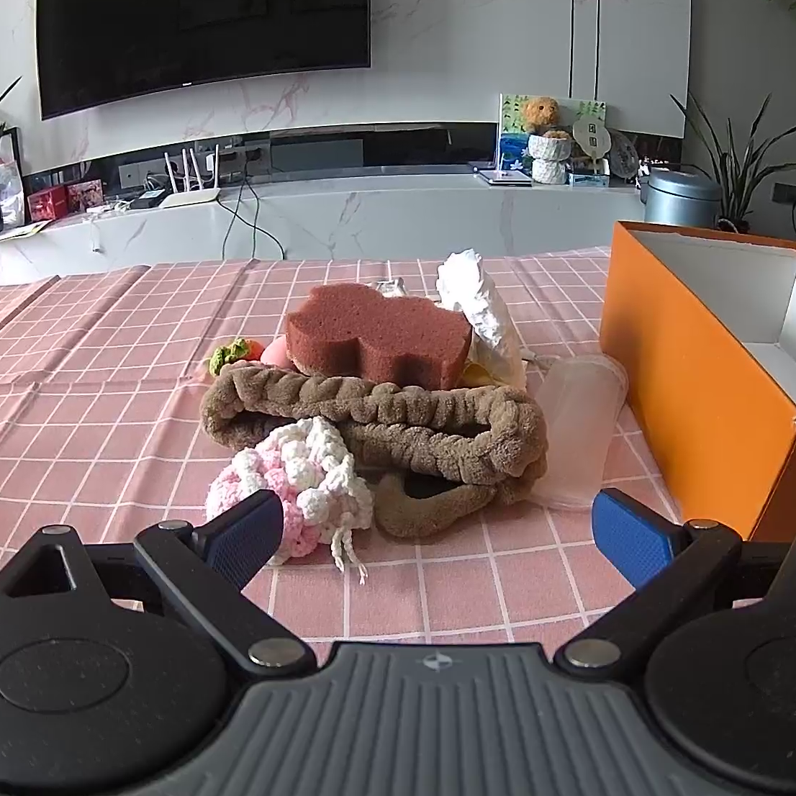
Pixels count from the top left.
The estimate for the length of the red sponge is 12.3 cm.
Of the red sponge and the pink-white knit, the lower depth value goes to the pink-white knit.
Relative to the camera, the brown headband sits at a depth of 31.7 cm.
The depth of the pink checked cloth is 40.1 cm.
